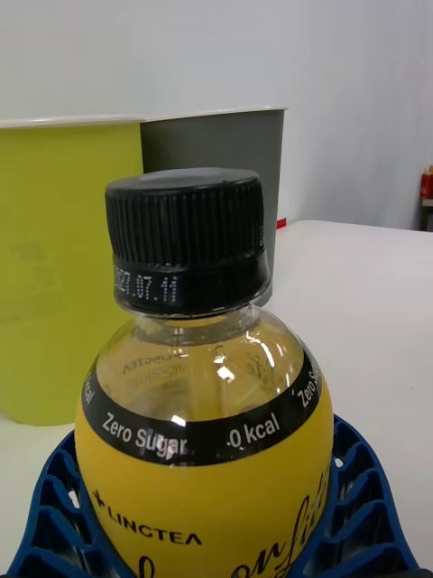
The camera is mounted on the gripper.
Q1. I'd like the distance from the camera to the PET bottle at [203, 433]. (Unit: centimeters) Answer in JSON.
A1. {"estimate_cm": 7.8}

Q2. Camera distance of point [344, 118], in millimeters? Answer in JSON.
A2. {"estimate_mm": 826}

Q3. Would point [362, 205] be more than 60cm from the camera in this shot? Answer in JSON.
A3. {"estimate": true}

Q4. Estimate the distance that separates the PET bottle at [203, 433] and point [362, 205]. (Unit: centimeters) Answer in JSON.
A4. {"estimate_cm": 106.2}

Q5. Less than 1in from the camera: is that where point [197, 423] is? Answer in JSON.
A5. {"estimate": false}

